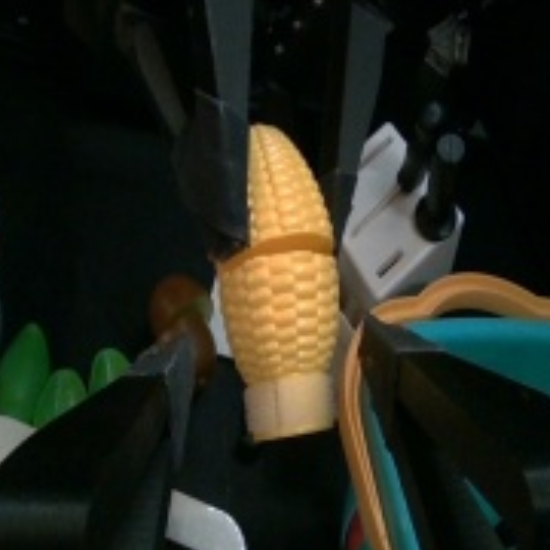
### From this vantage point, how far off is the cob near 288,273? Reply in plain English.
It's about 5.7 in away.

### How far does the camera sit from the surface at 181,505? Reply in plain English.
I'd estimate 9.8 in.

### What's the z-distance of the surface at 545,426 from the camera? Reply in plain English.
The camera is 3.3 in from the surface at 545,426.

